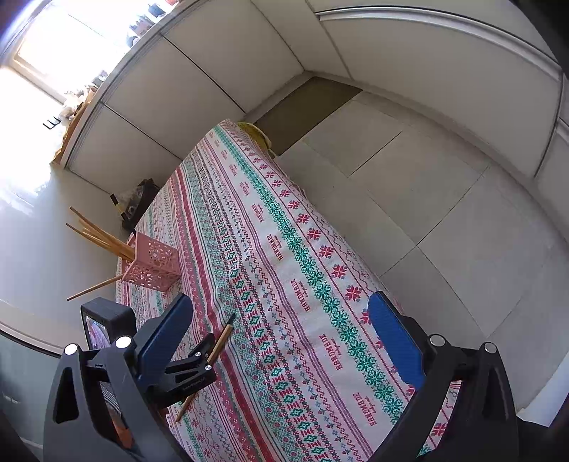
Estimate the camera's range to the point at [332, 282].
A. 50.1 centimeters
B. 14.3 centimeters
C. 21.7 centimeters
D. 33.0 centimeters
C
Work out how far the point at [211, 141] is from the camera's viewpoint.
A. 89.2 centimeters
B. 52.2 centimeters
B
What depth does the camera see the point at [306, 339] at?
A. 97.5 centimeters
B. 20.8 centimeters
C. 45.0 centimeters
B
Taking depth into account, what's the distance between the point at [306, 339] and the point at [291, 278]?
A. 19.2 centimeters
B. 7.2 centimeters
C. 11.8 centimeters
B
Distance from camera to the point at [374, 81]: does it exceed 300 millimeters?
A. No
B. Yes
B
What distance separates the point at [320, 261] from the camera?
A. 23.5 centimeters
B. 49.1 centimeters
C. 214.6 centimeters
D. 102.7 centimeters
A
